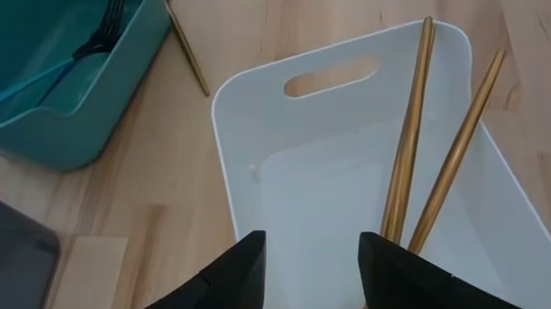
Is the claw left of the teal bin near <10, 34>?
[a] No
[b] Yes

[a]

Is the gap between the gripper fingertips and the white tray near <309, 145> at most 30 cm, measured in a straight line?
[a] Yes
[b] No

[a]

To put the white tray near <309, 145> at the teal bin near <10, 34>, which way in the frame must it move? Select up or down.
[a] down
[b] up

[b]

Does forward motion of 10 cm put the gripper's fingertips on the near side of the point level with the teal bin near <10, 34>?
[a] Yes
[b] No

[a]

